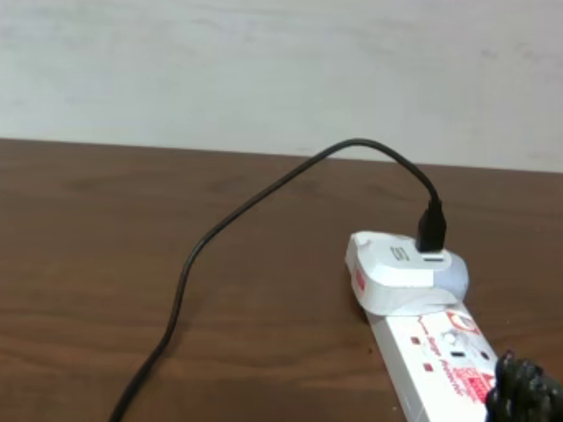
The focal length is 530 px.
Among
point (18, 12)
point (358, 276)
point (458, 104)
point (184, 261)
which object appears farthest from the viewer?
point (458, 104)

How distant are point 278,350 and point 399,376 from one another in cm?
7.5

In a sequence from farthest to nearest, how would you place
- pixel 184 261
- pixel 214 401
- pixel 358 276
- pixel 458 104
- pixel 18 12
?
pixel 458 104
pixel 18 12
pixel 184 261
pixel 358 276
pixel 214 401

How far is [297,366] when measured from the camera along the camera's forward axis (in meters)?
0.330

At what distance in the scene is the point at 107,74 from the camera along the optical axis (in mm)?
564

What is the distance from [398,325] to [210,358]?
0.385ft

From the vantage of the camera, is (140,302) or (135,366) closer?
(135,366)

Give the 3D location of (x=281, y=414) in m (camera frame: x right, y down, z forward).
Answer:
(0.000, 0.114, 0.296)

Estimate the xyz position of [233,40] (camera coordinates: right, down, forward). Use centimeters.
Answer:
(-5.1, -17.9, 56.3)

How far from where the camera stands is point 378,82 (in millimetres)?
603

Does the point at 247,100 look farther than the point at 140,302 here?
Yes

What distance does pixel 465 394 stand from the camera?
295mm

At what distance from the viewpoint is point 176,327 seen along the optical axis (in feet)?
1.138

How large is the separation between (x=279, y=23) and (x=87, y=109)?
22.9cm

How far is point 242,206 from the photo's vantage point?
0.483 m

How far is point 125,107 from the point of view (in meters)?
0.583

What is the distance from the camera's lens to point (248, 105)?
0.599 metres

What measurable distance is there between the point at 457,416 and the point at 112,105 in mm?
465

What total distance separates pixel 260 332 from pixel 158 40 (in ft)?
1.142

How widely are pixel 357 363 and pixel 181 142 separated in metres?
0.361

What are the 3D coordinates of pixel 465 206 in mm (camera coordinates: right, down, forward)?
(180, -4, 557)

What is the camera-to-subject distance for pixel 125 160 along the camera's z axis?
22.16 inches

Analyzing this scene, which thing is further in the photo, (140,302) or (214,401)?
(140,302)
